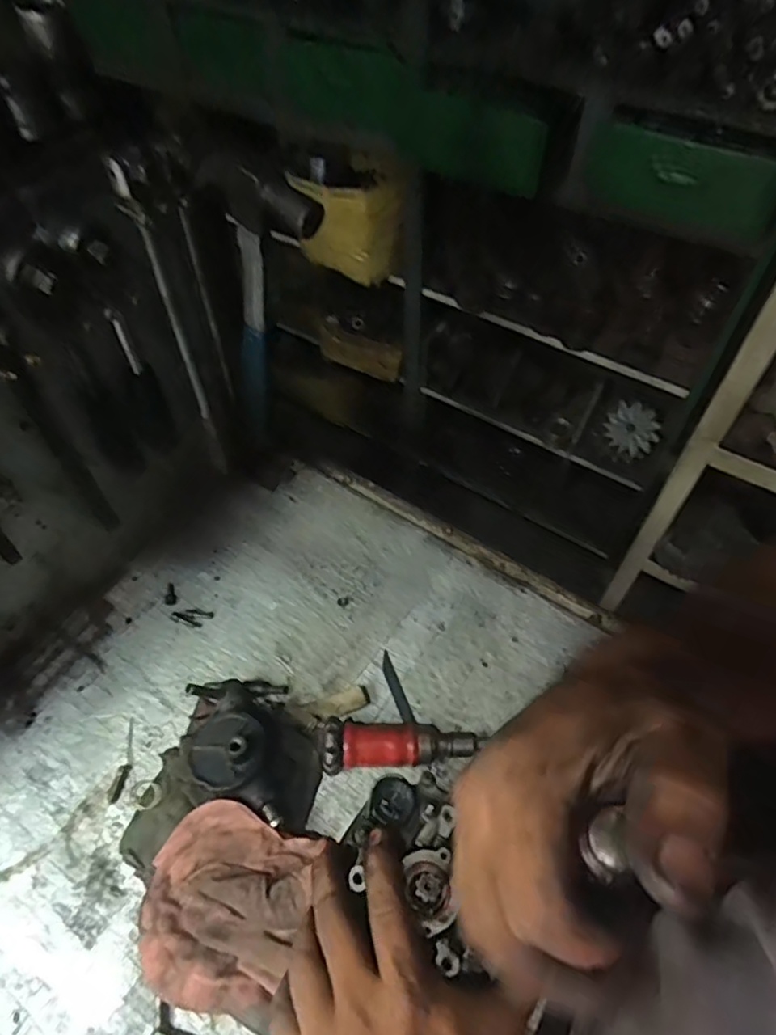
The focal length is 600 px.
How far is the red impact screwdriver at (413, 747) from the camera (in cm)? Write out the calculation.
Opposite edges: (321, 753), (486, 737)
True size across the view ≈ 15.6 cm
Size in pixels = sqrt((486 - 321)^2 + (753 - 737)^2) = 166 px
Distance from the camera = focal length * true size / size in pixels = 600 * 15.6 / 166 = 56.4 cm
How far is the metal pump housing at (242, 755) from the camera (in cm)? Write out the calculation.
Opposite edges: (266, 682), (267, 822)
True size across the view ≈ 12.9 cm
Size in pixels = sqrt((267 - 266)^2 + (822 - 682)^2) = 140 px
Distance from the camera = focal length * true size / size in pixels = 600 * 12.9 / 140 = 55.3 cm
